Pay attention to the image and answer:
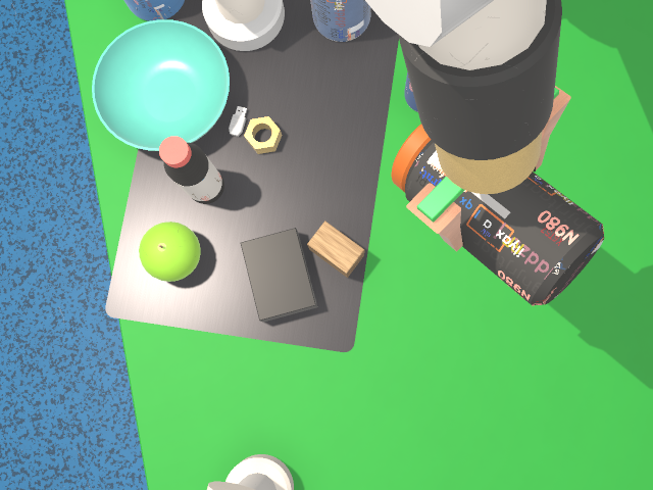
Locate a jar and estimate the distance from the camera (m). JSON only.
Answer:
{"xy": [511, 225], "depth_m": 0.456}

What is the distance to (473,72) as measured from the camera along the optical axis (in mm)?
285

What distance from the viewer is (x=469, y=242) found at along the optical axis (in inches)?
18.99

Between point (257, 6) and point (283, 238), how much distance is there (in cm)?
28.2

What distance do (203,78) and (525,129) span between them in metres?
0.606

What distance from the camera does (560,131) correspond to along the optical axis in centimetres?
83.0

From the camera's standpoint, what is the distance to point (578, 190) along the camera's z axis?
2.679 feet

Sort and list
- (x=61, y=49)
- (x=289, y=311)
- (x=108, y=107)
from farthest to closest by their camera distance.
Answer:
(x=61, y=49), (x=108, y=107), (x=289, y=311)

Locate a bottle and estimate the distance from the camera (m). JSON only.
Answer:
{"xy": [191, 169], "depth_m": 0.724}

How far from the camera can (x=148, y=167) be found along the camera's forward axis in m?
0.850

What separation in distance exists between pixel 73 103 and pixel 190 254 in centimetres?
109.7

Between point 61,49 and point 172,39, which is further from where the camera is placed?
point 61,49

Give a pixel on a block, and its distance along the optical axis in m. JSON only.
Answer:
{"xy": [336, 249], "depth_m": 0.776}

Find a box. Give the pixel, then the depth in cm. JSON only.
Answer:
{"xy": [279, 275], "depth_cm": 78.8}

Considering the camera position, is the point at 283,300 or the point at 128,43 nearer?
the point at 283,300

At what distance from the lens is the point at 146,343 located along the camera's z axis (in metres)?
0.814

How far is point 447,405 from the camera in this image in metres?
0.783

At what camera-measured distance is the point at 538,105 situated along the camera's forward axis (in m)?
0.318

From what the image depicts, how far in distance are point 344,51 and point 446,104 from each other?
584 millimetres

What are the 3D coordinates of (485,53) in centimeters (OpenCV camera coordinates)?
(6.5, -7.8, 27.5)

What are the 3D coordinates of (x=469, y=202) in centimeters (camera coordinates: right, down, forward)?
(10.0, -3.0, 47.1)
